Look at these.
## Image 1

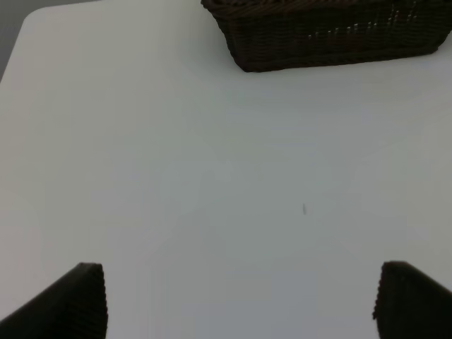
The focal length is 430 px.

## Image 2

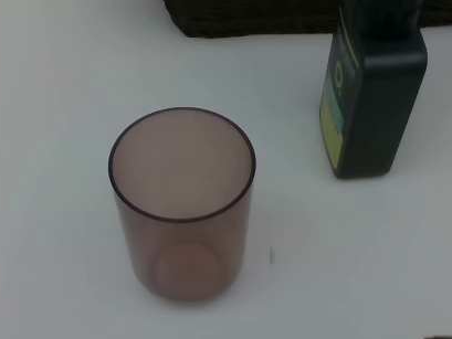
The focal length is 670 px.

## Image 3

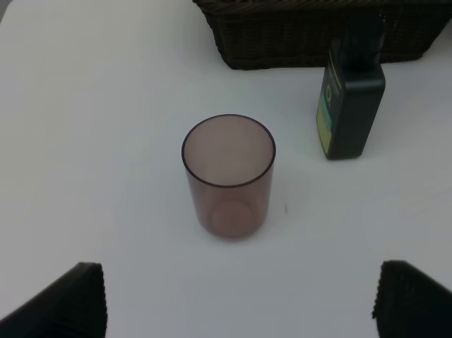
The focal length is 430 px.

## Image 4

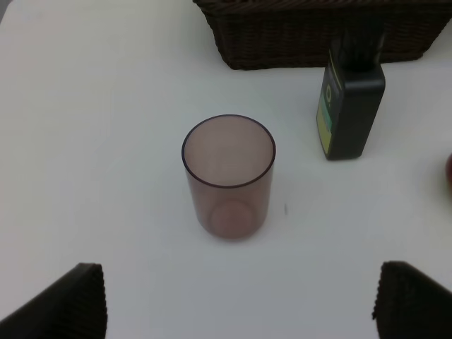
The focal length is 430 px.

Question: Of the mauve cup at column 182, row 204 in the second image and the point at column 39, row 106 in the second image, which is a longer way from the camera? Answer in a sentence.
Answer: The point at column 39, row 106 in the second image sits farther back.

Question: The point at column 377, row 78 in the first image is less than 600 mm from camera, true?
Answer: yes

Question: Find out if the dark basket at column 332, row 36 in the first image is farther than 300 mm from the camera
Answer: yes

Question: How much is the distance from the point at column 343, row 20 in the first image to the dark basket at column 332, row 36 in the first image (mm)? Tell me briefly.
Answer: Somewhere around 23 mm.

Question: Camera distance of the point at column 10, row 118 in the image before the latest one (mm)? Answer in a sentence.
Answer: Its depth is about 456 mm.

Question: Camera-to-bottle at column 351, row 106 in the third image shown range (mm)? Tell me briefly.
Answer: 355 mm or so.

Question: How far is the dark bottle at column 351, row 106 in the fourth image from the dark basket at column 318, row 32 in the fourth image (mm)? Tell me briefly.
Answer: ~143 mm

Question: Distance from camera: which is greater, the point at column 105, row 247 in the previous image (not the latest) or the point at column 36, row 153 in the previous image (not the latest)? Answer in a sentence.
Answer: The point at column 36, row 153 in the previous image (not the latest) is farther.

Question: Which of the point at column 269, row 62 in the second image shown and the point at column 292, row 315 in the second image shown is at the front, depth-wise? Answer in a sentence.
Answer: The point at column 292, row 315 in the second image shown sits closer.

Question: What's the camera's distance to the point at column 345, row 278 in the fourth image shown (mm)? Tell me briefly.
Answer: About 370 mm from the camera.

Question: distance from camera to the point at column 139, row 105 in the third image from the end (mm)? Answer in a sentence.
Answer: That's 460 mm.

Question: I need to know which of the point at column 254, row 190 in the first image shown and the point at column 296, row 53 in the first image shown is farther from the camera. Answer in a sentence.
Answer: The point at column 296, row 53 in the first image shown is farther.

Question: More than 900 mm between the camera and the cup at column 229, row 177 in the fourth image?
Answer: no

